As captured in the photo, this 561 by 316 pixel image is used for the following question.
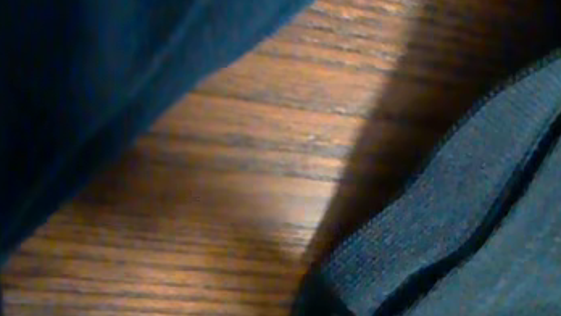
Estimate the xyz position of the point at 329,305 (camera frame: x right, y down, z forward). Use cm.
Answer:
(0.9, 2.7, 9.7)

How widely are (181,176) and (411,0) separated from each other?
0.049 meters

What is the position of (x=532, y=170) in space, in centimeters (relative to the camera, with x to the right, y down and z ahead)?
(5.1, 0.2, 10.1)

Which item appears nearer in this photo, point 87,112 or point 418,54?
point 87,112

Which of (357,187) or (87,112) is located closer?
(87,112)

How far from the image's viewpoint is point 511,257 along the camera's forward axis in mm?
105

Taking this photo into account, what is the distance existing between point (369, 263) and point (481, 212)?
25mm

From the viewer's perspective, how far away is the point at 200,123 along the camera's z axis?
0.086 m

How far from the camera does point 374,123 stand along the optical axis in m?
0.091

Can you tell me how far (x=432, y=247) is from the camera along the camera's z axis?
0.100 meters

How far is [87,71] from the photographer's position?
6.8 centimetres

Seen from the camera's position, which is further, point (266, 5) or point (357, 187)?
point (357, 187)

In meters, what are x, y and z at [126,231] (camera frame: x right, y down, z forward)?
(-0.025, 0.012, 0.088)

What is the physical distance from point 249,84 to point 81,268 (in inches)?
1.58

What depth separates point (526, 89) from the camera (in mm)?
91

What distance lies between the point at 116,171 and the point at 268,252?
0.095ft

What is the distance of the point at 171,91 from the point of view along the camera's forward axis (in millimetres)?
73

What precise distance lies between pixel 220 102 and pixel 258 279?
3.2 centimetres

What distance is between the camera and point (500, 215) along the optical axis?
0.334 feet

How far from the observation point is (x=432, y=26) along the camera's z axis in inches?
3.51

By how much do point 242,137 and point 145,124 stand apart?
1.8 cm
